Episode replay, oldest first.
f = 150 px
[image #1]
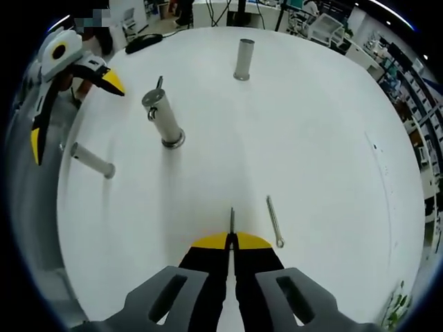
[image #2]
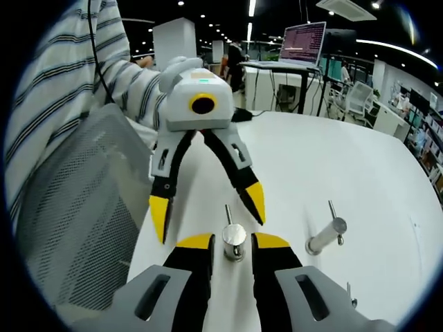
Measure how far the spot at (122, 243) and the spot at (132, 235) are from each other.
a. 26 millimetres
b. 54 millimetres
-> a
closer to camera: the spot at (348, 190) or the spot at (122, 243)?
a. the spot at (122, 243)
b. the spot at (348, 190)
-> a
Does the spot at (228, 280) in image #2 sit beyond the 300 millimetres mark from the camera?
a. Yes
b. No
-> b
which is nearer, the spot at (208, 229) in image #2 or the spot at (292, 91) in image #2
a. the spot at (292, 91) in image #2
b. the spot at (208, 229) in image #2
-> b
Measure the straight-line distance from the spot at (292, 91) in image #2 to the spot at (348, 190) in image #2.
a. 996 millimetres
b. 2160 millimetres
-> b
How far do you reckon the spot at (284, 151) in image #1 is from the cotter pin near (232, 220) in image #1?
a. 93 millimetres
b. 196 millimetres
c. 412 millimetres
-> a
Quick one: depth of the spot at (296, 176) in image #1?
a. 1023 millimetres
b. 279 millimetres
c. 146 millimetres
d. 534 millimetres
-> c
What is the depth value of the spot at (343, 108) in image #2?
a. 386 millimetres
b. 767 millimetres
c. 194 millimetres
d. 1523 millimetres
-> d
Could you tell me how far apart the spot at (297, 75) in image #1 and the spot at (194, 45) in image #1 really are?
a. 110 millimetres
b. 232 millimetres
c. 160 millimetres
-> b
